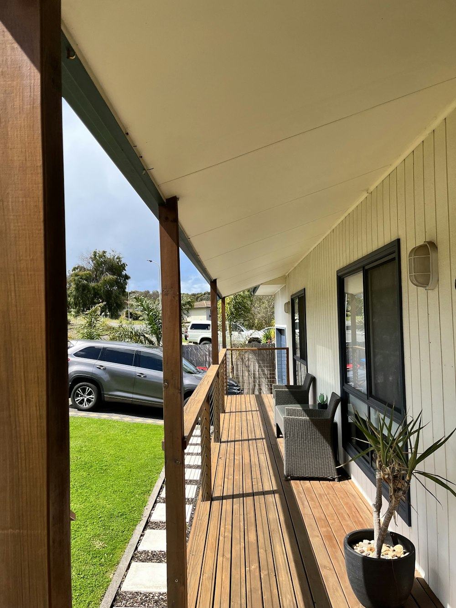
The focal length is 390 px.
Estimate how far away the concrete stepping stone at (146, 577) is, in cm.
275.2
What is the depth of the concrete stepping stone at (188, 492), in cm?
418.0
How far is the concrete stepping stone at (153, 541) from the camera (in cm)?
326.6
